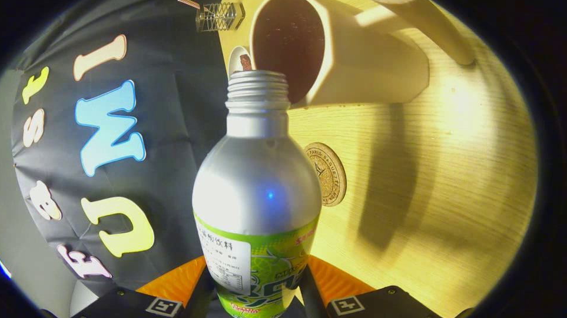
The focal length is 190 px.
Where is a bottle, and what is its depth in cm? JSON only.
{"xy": [257, 196], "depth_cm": 7.2}
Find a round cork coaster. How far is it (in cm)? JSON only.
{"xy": [331, 174], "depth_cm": 23.8}
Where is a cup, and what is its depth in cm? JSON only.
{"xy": [328, 49], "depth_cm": 4.1}
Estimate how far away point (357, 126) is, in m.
0.18
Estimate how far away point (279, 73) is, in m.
0.07
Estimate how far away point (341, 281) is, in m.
0.09
